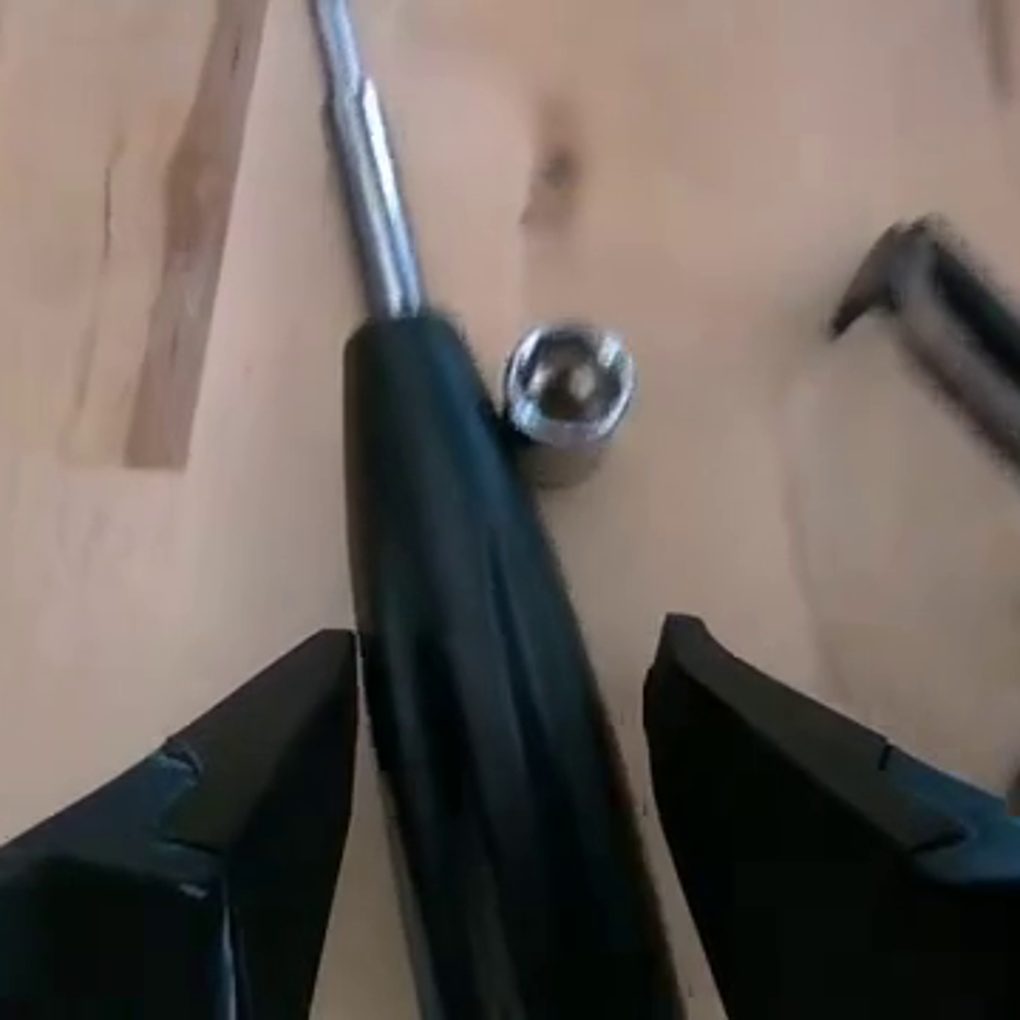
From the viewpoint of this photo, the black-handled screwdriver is 10 cm away.
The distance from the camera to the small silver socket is 12 cm.
